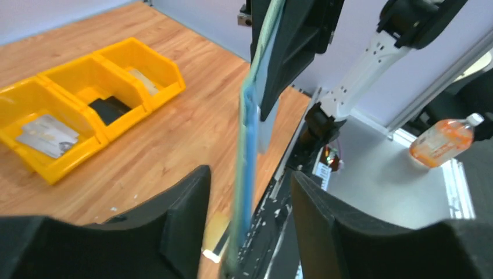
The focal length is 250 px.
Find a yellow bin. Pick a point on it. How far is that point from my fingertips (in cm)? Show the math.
Where the fingertips would meet: at (249, 173), depth ≈ 14.9 cm
Yellow bin: at (31, 100), depth ≈ 48.3 cm
Forward = object depth - fingertip depth = 48.3 - 14.9 = 33.4 cm
Right of the fingertips ≈ -42.6 cm
Down from the fingertips ≈ -10.0 cm
Distance = √(forward² + right² + down²) = √(33.4² + (-42.6)² + (-10.0)²) = 55.0 cm
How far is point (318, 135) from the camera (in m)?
0.612
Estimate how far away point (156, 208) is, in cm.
8.3
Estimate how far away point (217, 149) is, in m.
0.597
